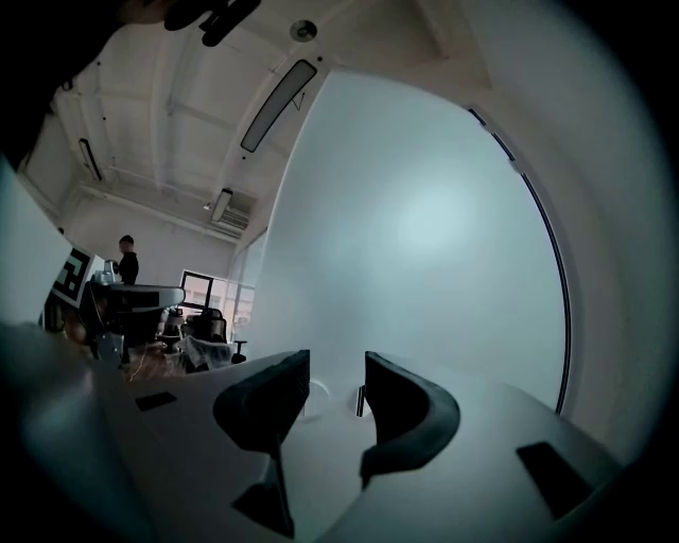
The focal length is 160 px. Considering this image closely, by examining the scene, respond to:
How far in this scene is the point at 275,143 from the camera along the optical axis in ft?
7.079

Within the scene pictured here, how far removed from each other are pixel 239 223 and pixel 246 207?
50.1 centimetres

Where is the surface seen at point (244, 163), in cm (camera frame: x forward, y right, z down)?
(249.0, -181.1, -209.3)

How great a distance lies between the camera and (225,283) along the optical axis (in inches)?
156.50

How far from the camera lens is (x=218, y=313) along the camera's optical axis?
6.957ft

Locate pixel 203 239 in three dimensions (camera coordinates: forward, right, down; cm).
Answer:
(355.7, -367.4, -89.7)

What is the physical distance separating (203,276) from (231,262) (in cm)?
91.6

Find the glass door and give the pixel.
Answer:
[424, 233]

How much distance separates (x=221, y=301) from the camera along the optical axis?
3.893m

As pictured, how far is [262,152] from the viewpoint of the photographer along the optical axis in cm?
229.6

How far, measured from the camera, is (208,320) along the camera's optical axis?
1966 millimetres

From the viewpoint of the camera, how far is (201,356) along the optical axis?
809mm

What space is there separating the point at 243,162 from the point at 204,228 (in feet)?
6.912

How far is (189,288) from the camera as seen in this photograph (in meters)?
3.407
